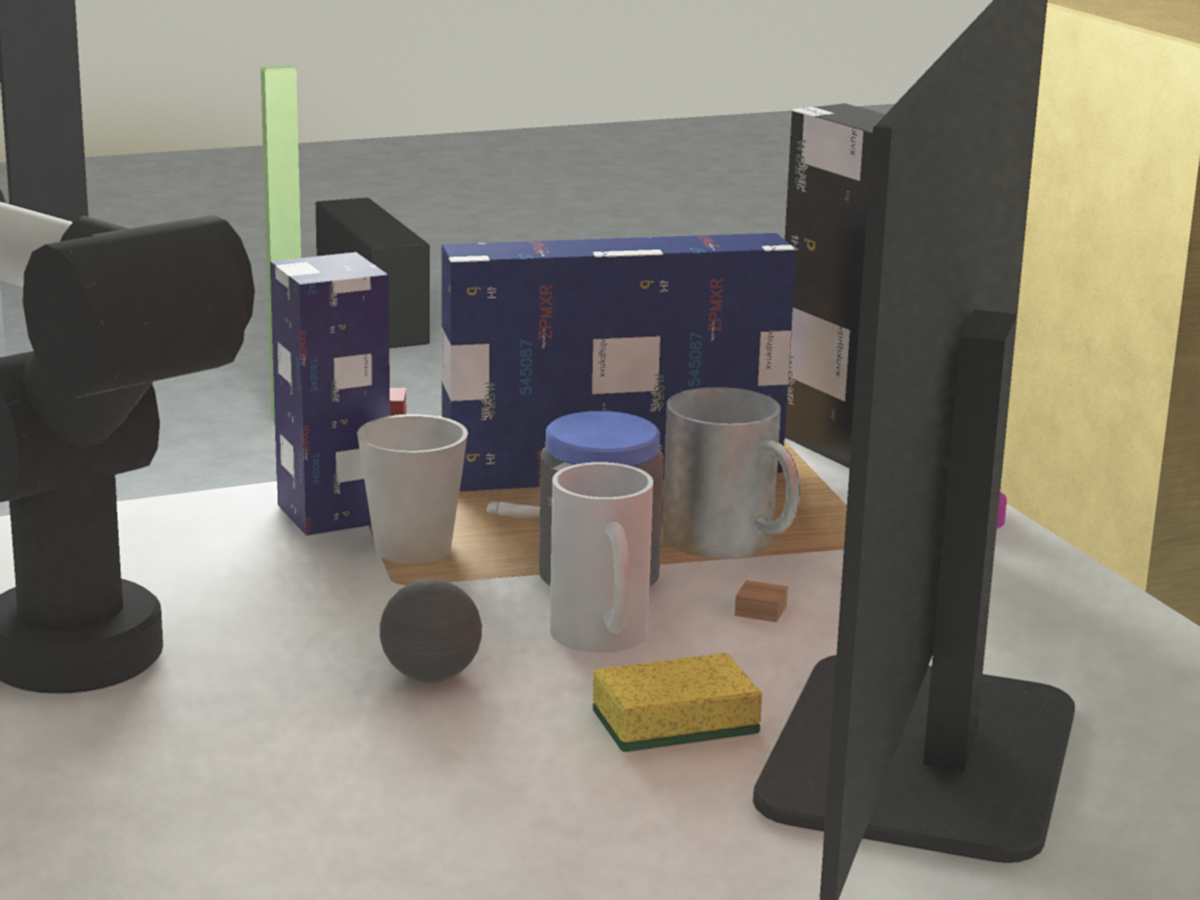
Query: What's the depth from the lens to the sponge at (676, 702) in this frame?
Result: 132 cm
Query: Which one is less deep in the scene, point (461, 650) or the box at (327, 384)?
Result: point (461, 650)
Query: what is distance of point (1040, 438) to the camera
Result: 299 cm
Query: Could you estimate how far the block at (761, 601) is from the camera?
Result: 150 cm
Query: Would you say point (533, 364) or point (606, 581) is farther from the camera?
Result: point (533, 364)
